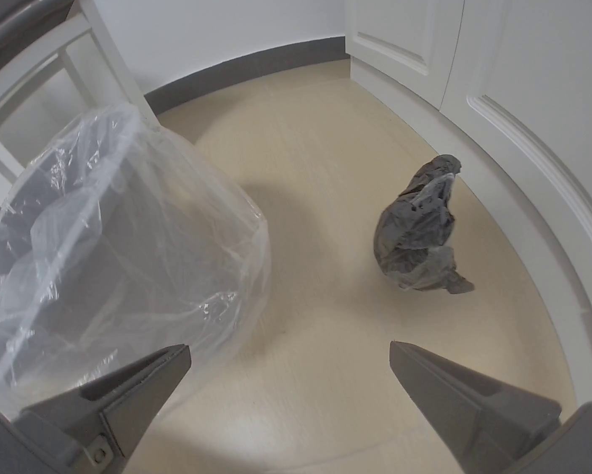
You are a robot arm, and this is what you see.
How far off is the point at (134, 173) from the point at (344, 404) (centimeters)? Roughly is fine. Measured point to point, the point at (344, 404) and the point at (134, 173) are 29 cm apart.
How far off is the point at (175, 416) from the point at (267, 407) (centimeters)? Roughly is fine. Measured point to point, the point at (267, 407) and the point at (175, 416) are 13 cm apart.
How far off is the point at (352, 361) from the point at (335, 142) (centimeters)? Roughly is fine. Measured point to point, the point at (335, 142) and the point at (352, 361) are 40 cm apart.
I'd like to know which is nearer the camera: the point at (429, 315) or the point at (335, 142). From the camera's viewpoint, the closer of the point at (429, 315) and the point at (335, 142) is the point at (429, 315).
